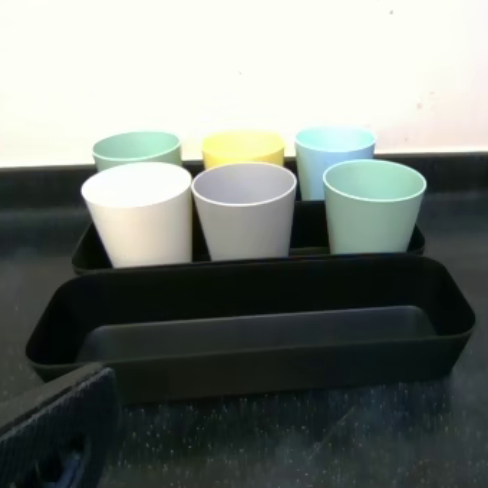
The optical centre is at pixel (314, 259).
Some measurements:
### From the gripper camera's point of view, where exactly is the yellow cup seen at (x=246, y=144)? Please answer with x, y, z in cm using the axes x right, y down, z forward.
(-6.2, -10.5, 42.5)

